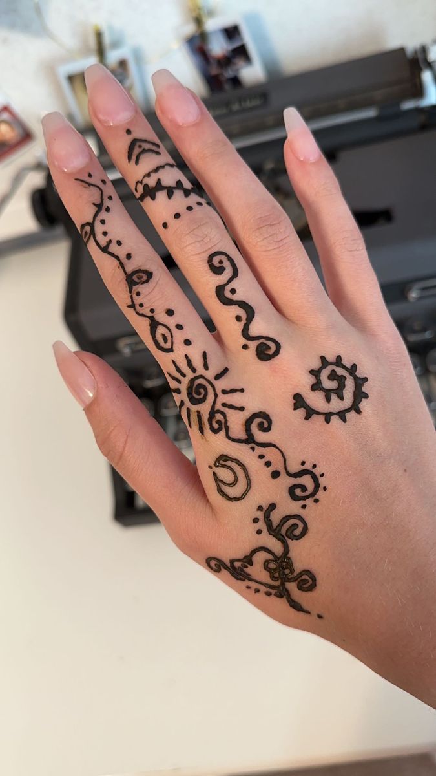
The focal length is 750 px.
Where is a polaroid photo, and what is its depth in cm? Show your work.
Location: (78, 86)
Opposite edges: (65, 96), (135, 64)
Apparent size = sqrt((135 - 65)^2 + (96 - 64)^2) = 77 px
Actual size ≈ 5.2 cm
Distance = focal length * actual size / apparent size = 750 * 5.2 / 77 = 50.6 cm
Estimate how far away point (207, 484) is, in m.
0.344
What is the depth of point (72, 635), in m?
0.434
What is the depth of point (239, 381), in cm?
34.3
